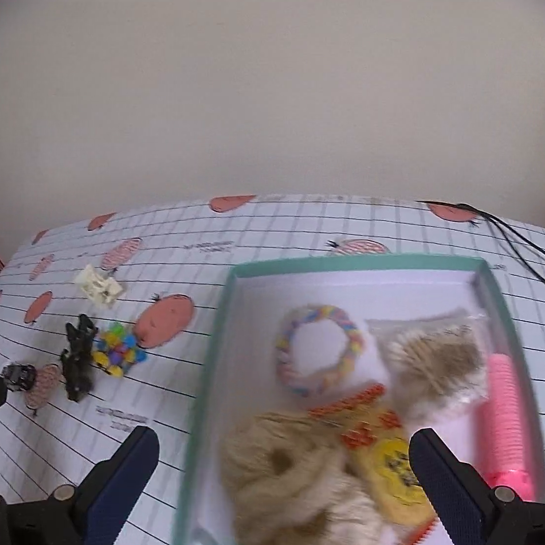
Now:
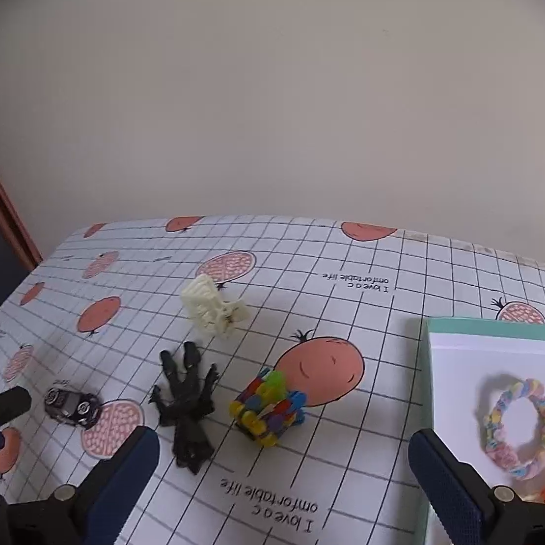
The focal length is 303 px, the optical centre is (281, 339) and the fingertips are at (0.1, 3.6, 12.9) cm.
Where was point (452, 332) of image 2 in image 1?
[259, 275]
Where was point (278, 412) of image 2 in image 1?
[115, 350]
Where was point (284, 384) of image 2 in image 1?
[124, 332]
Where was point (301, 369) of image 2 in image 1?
[151, 322]
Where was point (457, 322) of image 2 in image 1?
[266, 265]
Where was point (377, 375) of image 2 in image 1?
[202, 319]
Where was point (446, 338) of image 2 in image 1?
[254, 281]
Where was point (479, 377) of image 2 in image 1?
[285, 311]
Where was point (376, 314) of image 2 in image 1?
[214, 271]
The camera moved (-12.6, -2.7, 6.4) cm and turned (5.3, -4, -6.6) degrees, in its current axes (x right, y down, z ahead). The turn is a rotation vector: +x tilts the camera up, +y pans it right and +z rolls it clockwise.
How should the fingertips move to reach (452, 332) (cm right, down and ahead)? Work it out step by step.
Same point in image 1: (259, 275)
Lens distortion: too large to triangulate
Estimated depth ≈ 20.4 cm
Right of the camera ≈ 13.0 cm
Down from the camera ≈ -0.6 cm
From the fingertips = (right, down, depth) - fingertips = (13.0, -0.6, 20.4) - (0.1, 3.6, 12.9) = (12.9, -4.2, 7.5) cm
Is that point where the fingertips would close? no
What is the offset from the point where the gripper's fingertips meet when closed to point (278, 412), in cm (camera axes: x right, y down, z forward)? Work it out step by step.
Same point in image 1: (115, 350)
Lens distortion: too large to triangulate
Estimated depth ≈ 17.9 cm
Right of the camera = (x - centre x) * depth / focal length = (278 - 281) * 17.9 / 303 = -0.2 cm
Down from the camera = (y - centre y) * depth / focal length = (412 - 339) * 17.9 / 303 = 4.3 cm
From the fingertips = (right, down, depth) - fingertips = (-0.2, 4.3, 17.9) - (0.1, 3.6, 12.9) = (-0.3, 0.7, 5.0) cm
Is that point where the fingertips would close? no
